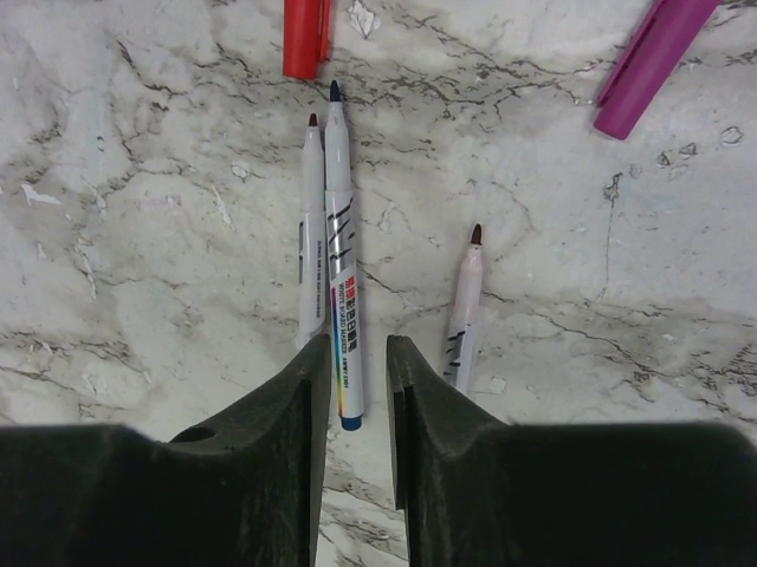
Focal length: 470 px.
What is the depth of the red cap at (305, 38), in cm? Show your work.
Physical span ≈ 1.4 cm
Endpoints: (284, 38), (327, 39)
Span in the image = sqrt((327 - 284)^2 + (39 - 38)^2) = 43 px
Distance = focal length * physical span / span in the image = 470 * 1.4 / 43 = 15.3 cm
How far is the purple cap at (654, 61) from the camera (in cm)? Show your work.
Physical span ≈ 1.4 cm
Endpoints: (629, 45), (669, 72)
Span in the image = sqrt((669 - 629)^2 + (72 - 45)^2) = 48 px
Distance = focal length * physical span / span in the image = 470 * 1.4 / 48 = 13.7 cm
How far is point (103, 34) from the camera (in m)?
0.17
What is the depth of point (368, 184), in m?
0.17
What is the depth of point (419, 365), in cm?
11.2
